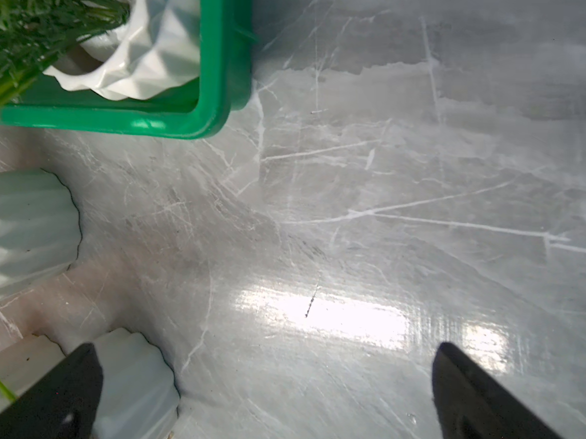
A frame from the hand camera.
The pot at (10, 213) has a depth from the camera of 241 mm.
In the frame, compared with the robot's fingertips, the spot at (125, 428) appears lower.
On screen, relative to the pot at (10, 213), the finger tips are lower.
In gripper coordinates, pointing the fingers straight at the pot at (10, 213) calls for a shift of 185 mm to the left and 45 mm down.
